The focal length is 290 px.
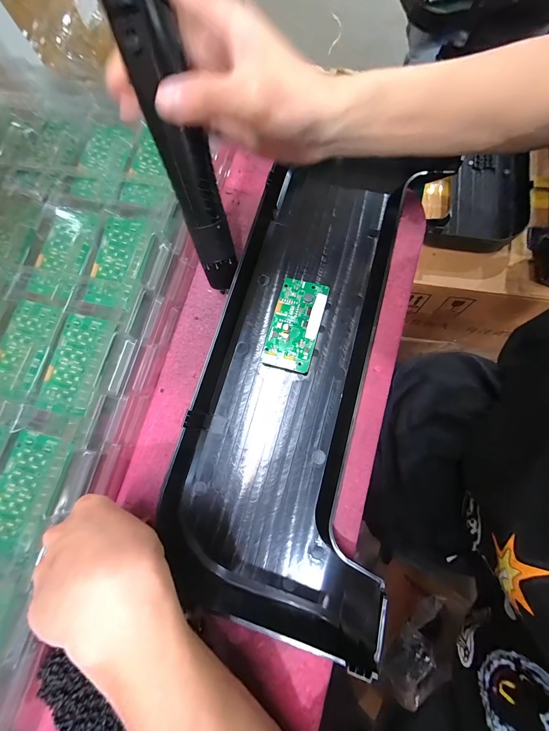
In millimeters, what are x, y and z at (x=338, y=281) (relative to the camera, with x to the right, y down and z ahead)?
(68, -89, 303)

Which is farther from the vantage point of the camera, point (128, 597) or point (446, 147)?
point (446, 147)

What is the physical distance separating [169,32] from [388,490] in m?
0.51

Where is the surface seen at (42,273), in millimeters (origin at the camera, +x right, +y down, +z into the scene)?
(-239, -95, 294)

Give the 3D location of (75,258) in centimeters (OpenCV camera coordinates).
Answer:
(-20.9, -11.2, 30.0)

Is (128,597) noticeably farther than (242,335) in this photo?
No

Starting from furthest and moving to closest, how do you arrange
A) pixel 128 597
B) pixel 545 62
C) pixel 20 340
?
pixel 20 340 → pixel 545 62 → pixel 128 597

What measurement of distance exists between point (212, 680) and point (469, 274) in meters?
0.68

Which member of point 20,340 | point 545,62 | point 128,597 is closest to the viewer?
point 128,597

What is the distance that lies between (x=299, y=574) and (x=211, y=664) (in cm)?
9.0

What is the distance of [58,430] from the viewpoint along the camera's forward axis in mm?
253

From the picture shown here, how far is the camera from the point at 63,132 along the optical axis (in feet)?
1.10

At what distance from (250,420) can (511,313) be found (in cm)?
62.7

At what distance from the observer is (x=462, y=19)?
700 mm

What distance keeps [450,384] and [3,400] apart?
1.696 feet

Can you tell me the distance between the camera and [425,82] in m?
0.19

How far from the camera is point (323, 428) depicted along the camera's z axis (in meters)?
0.27

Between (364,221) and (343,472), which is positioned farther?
(364,221)

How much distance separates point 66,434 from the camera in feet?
0.83

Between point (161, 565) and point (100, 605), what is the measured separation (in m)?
0.03

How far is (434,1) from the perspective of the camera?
728 mm

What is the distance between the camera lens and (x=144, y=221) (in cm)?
30.6

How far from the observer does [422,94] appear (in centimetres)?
19.2
